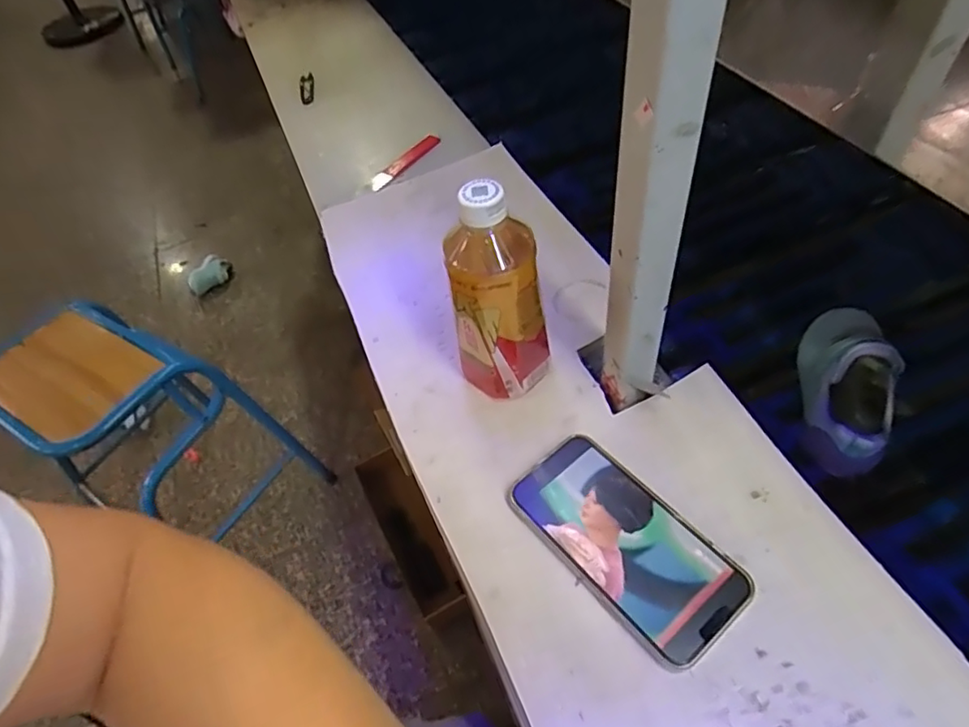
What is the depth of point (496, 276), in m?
0.410
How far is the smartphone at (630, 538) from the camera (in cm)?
40.6
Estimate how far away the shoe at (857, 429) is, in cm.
50.6
